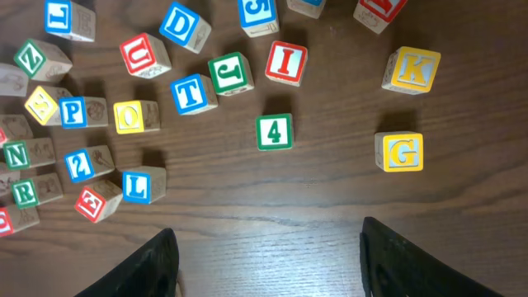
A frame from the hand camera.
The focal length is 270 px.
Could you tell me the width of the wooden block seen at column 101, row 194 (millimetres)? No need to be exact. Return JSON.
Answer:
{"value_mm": 40}
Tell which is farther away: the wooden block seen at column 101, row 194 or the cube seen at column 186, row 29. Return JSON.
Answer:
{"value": "wooden block"}
